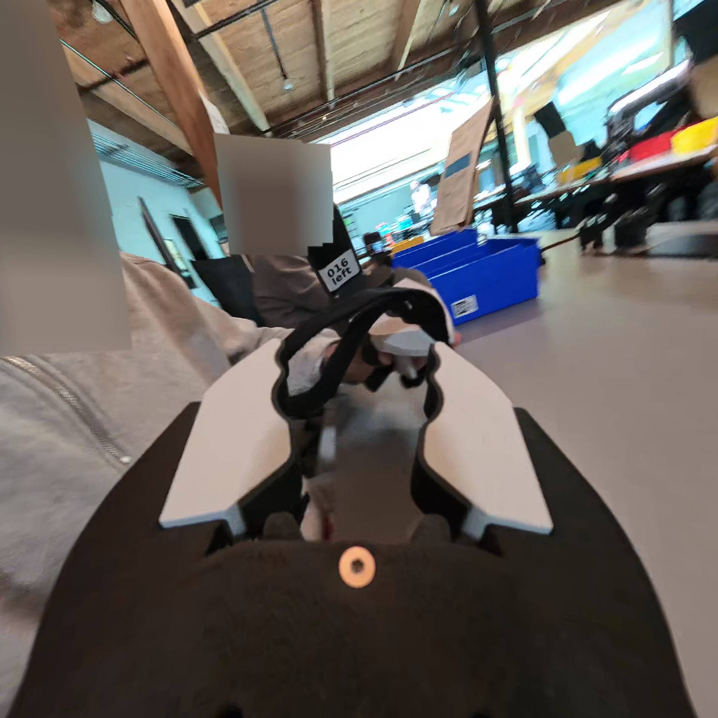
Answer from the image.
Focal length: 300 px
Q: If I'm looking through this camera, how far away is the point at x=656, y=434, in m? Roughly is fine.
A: Approximately 0.23 m.
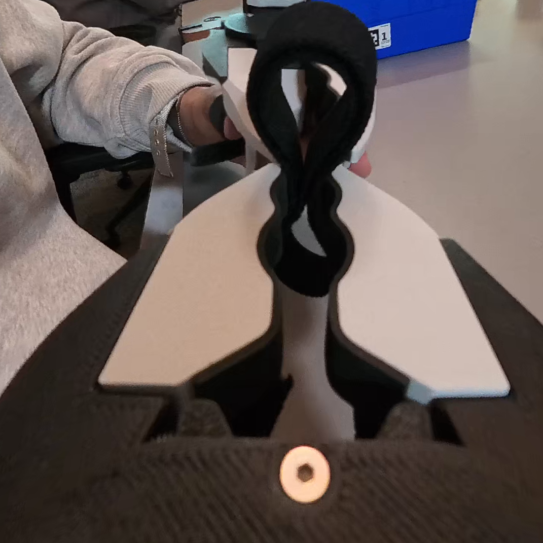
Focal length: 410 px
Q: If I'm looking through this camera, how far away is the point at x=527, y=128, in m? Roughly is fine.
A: Approximately 0.33 m.
